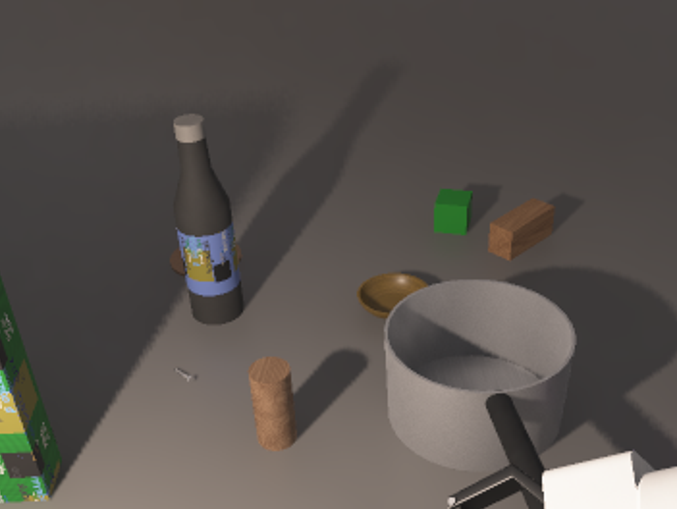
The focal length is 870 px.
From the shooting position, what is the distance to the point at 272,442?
2.598ft

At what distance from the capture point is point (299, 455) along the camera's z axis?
791 mm

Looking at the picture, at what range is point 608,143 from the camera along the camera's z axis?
1313 mm

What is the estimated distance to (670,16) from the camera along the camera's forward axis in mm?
1782

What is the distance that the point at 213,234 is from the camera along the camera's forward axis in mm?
912

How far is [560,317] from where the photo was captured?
804 mm

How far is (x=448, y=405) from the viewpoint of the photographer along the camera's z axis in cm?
72.9
